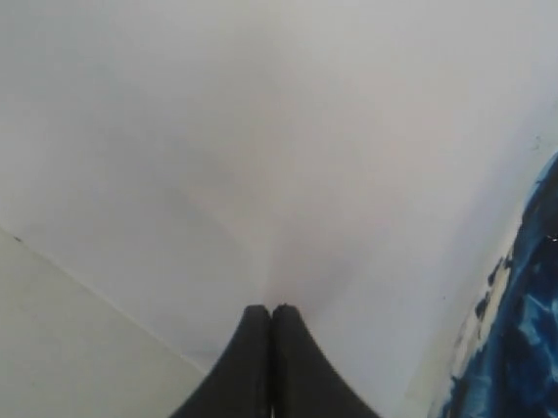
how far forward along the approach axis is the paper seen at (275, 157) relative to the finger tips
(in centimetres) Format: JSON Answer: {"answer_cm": 3.7}
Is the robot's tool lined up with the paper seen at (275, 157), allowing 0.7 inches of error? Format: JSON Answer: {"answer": false}
